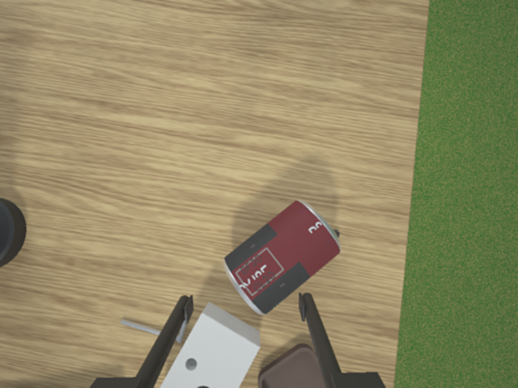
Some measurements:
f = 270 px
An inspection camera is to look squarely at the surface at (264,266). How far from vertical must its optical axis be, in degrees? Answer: 10
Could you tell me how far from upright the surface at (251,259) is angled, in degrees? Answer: 59
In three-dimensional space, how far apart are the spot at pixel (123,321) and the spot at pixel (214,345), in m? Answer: 0.120
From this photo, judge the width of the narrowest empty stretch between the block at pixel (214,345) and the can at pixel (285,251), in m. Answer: 0.029
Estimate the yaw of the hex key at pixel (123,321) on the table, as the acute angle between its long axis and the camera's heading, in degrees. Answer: 77
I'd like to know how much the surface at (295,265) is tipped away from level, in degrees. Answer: 18
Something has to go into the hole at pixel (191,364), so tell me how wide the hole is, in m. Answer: 0.012
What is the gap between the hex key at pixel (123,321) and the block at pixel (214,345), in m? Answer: 0.005
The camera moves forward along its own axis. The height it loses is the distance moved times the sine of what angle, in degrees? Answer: 82
